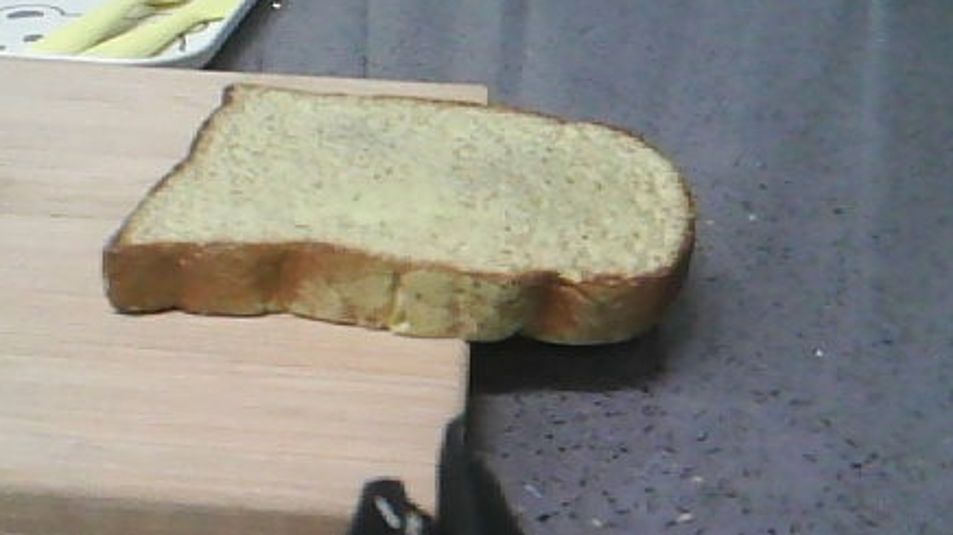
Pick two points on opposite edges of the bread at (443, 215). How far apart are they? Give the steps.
Real span ≈ 14.2 cm
Edge pixels: (148, 191), (694, 236)
Span in the image = √((694 − 148)² + (236 − 191)²) = 548 px
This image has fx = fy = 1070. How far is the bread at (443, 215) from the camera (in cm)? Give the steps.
Depth = focal length × real span / span in the image = 1070 × 14.2 / 548 = 27.7 cm
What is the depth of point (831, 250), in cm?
34.0
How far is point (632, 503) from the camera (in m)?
0.230
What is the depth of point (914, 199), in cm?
37.6
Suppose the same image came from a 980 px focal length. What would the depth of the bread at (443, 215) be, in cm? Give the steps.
Depth = focal length × real span / span in the image = 980 × 14.2 / 548 = 25.4 cm
